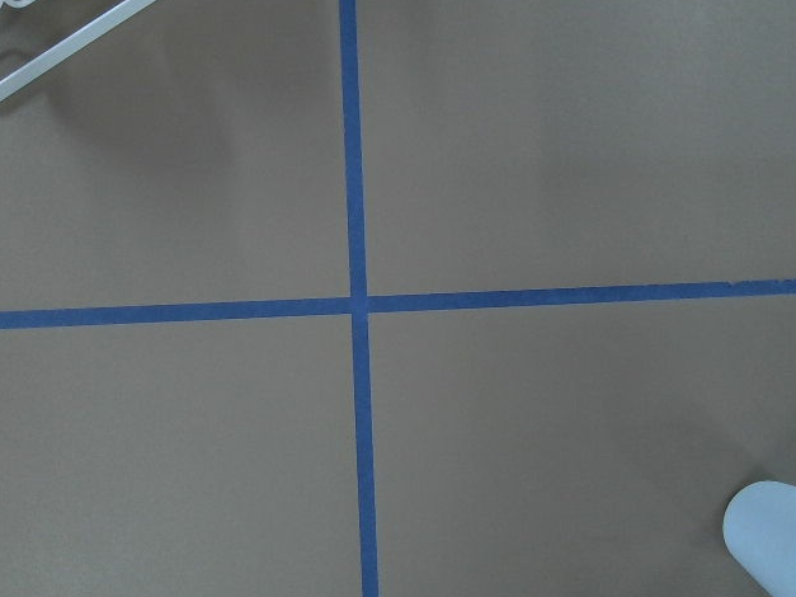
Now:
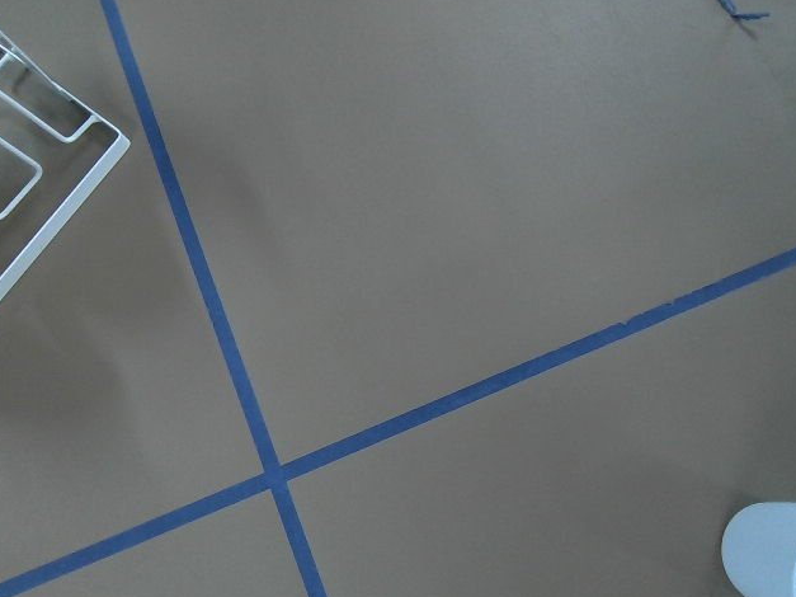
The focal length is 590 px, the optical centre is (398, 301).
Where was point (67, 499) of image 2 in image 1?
[147, 253]
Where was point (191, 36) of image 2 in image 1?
out of view
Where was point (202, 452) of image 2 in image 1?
[295, 256]
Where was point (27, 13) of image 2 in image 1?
out of view
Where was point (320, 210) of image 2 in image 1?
[492, 55]
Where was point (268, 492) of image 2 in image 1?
[348, 316]
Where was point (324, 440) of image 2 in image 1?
[416, 287]
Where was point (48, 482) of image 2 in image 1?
[132, 229]
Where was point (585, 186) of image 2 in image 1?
[754, 137]
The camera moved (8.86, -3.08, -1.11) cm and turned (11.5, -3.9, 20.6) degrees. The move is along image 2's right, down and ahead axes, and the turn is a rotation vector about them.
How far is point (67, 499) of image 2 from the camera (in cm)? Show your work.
Same point in image 1: (147, 253)
Lens distortion: small
Corrected for the turn = (147, 253) rotated by (-11.5, 3.9, -20.6) degrees = (209, 453)
Disparity in x = 209 - 67 = 142 px
Pixels from centre = 209 - 398 = -189 px
Depth = (focal length × move right - pixels from centre × move ahead) / disparity = (590 × 8.86 - (-189) × (-1.11)) / 142 = (5227.4 - 209.79) / 142 = 5017.61 / 142 = 35.3 cm
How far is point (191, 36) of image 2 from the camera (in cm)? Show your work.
Same point in image 1: out of view, so can't triangulate
Depth by eye ≈ 40.9 cm
